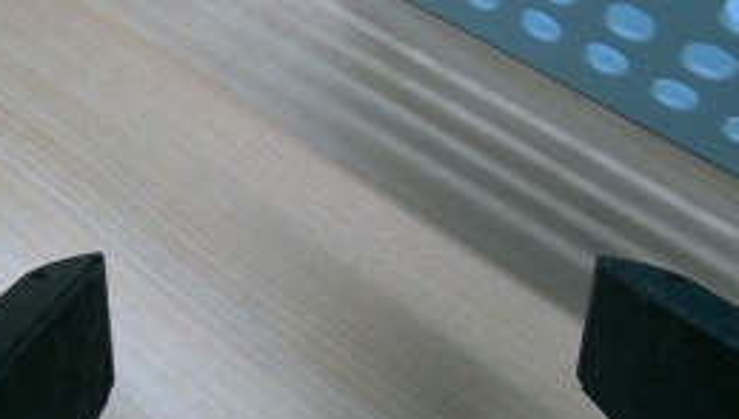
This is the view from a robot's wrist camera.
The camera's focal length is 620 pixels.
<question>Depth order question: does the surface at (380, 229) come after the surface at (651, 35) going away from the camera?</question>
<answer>yes</answer>
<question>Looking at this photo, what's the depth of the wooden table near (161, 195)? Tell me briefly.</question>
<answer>About 16.2 cm.</answer>
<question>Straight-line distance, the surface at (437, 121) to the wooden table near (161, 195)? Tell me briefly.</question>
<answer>The distance is about 7.5 cm.</answer>
